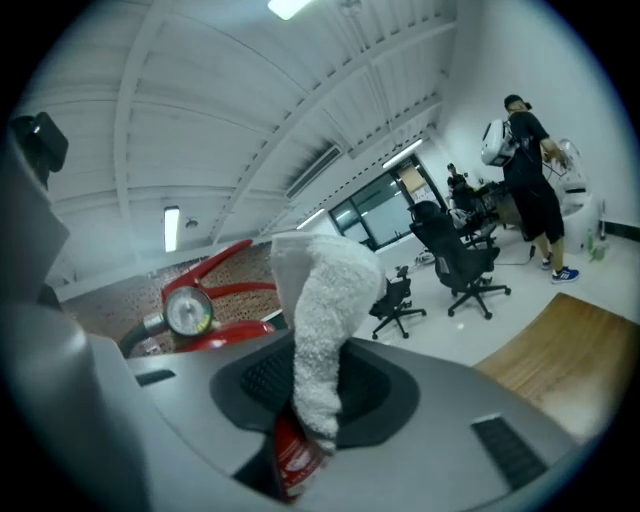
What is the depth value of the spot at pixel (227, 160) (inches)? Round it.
67 in or so.

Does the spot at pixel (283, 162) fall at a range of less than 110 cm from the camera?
Nope.

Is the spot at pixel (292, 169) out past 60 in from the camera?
Yep.

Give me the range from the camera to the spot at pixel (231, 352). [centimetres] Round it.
Around 6 cm.

